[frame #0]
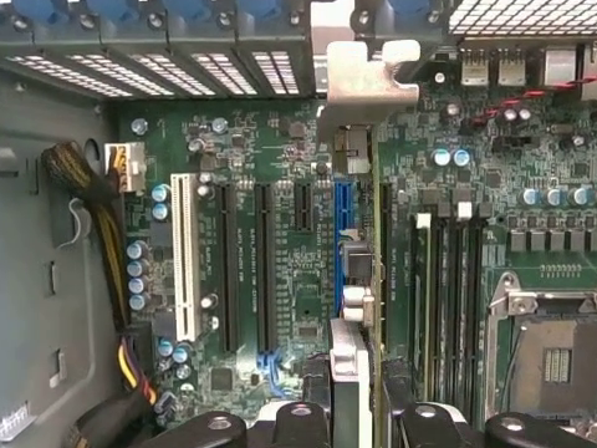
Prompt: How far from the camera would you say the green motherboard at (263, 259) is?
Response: Roughly 25.4 centimetres.

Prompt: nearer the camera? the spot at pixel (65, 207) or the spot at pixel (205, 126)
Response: The spot at pixel (65, 207).

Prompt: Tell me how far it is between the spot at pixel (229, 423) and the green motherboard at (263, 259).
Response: Roughly 15.4 centimetres.

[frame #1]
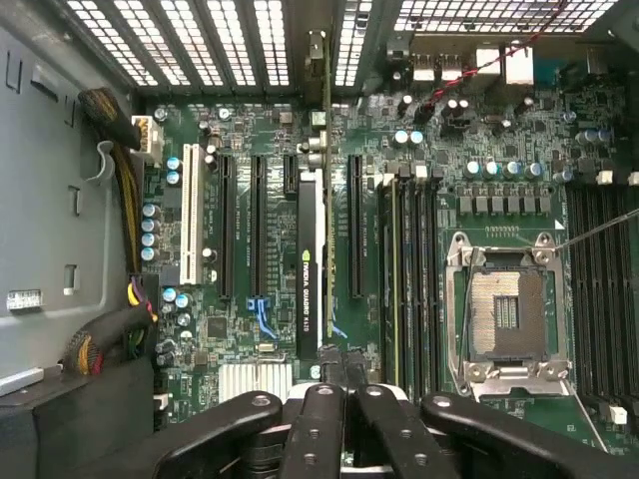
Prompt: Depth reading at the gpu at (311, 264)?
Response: Roughly 17.8 centimetres.

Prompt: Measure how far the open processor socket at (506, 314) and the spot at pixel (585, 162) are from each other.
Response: Roughly 11.4 centimetres.

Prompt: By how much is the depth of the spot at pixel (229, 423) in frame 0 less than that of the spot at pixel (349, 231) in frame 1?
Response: 14.5 centimetres.

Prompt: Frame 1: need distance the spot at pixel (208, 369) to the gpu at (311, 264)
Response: Roughly 11.2 centimetres.

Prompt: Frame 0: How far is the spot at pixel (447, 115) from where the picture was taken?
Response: Roughly 23.9 centimetres.

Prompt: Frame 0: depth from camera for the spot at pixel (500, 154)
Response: Roughly 24.8 centimetres.

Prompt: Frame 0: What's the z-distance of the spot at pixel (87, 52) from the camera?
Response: Roughly 15.9 centimetres.

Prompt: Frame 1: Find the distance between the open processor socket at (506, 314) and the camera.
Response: Roughly 24.6 centimetres.

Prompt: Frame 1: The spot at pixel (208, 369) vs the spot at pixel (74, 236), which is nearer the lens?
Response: The spot at pixel (74, 236).

